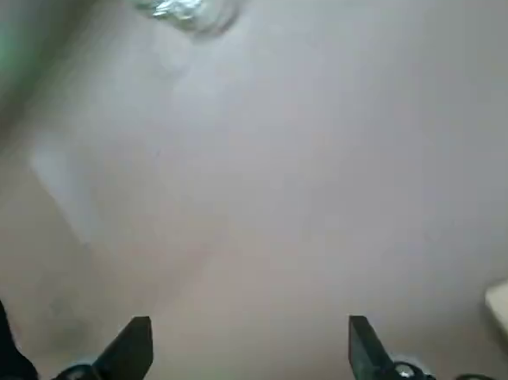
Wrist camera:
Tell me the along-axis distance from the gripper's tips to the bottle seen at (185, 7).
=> 26.7 centimeters
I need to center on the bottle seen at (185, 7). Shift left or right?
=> Left
